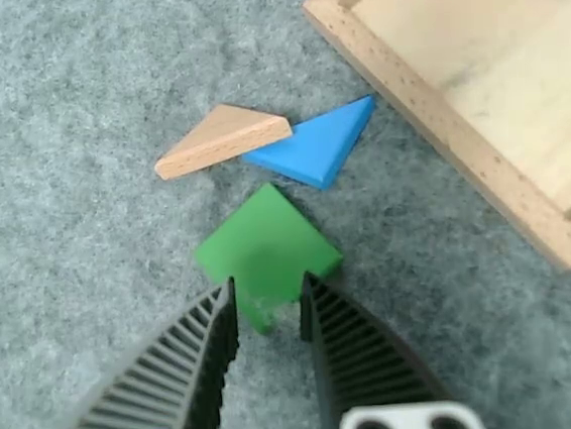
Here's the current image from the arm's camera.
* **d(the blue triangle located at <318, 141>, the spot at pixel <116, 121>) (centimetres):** 7
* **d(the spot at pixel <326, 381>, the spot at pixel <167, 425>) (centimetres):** 3
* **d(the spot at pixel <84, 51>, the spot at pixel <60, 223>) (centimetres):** 6
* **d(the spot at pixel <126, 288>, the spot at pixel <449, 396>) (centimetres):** 11
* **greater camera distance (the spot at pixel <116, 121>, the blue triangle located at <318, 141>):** spot at pixel <116, 121>
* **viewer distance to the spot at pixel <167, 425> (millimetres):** 79
